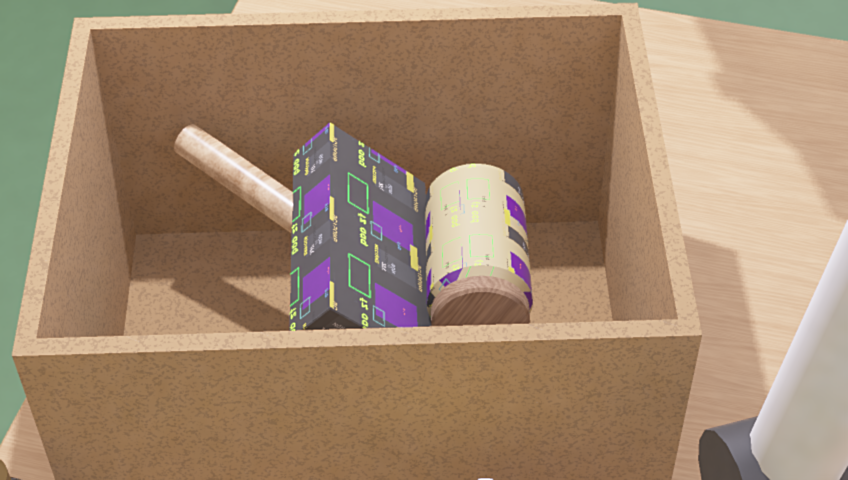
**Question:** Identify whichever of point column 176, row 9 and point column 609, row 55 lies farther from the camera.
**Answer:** Point column 176, row 9

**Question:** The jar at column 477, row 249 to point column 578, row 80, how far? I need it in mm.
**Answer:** About 188 millimeters

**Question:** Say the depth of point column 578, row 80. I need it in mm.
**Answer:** About 1115 millimeters

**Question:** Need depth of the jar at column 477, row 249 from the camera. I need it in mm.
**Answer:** About 997 millimeters

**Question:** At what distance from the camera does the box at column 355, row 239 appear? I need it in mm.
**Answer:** About 1006 millimeters

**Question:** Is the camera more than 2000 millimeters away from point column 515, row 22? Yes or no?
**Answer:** No

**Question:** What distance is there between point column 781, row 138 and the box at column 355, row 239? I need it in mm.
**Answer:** About 466 millimeters

